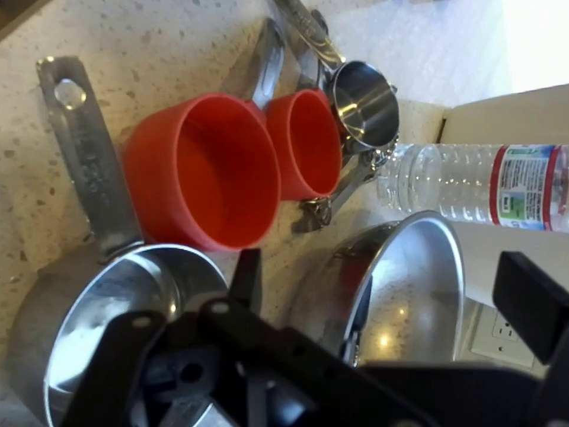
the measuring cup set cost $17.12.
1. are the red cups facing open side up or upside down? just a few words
open side up
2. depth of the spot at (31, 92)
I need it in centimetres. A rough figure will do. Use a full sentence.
The spot at (31, 92) is at a depth of 17 centimeters.
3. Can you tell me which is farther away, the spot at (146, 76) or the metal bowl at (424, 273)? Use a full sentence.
Comparing the metal bowl at (424, 273) and the spot at (146, 76), the more distant object is the metal bowl at (424, 273).
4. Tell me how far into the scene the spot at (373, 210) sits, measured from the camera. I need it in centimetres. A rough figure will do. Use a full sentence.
In camera coordinates, the spot at (373, 210) has a depth of 38 centimeters.
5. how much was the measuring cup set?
the measuring cup set cost $17.12.
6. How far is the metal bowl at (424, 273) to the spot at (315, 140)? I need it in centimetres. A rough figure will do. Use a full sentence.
In the real scene, the metal bowl at (424, 273) and the spot at (315, 140) are separated by 16 centimeters, point to point.
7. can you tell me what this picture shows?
a speckled countertop with red and metal measuring cups, a shiny metal bowl and a clear plastic bottle, with a black gripper in the foreground.
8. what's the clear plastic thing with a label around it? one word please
bottle
